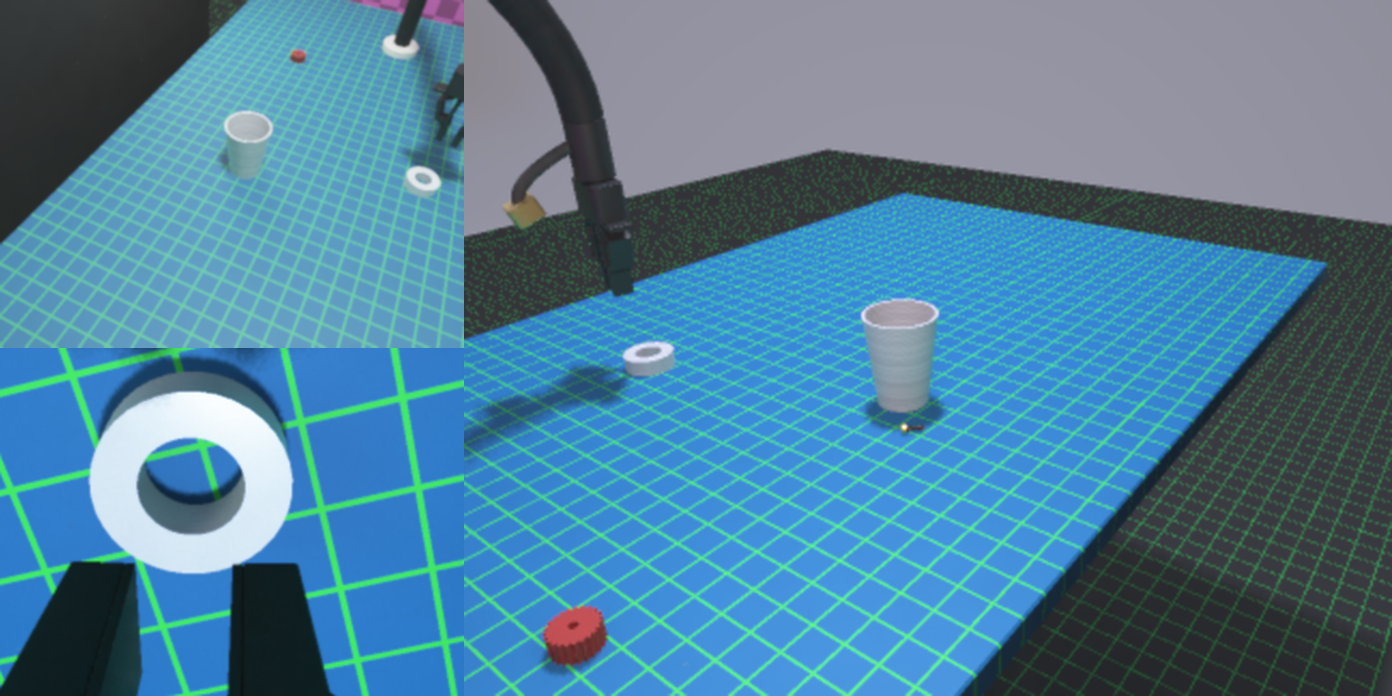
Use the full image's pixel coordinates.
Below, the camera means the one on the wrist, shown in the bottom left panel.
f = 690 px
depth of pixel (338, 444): 22 cm
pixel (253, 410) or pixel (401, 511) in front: pixel (253, 410)
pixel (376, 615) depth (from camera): 25 cm
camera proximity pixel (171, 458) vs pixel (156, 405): pixel (156, 405)
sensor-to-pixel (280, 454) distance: 20 cm
